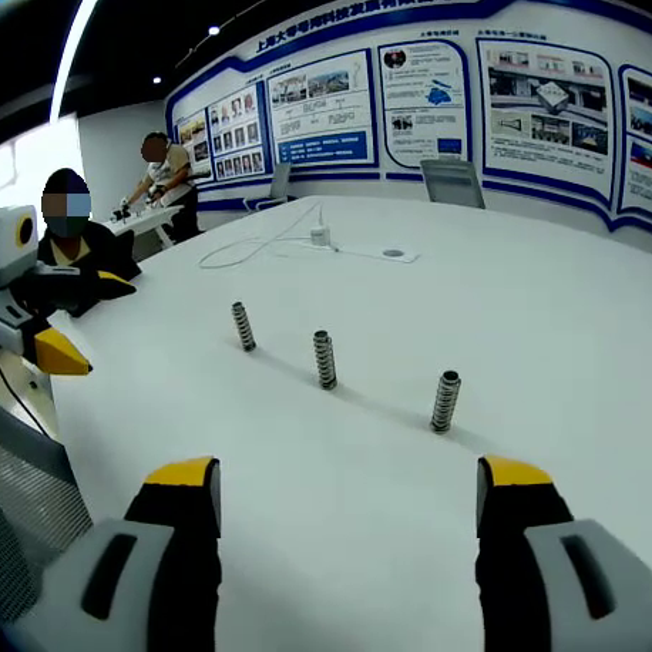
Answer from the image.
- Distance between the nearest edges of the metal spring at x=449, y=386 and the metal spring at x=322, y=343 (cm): 9 cm
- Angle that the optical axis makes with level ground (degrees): 33 degrees
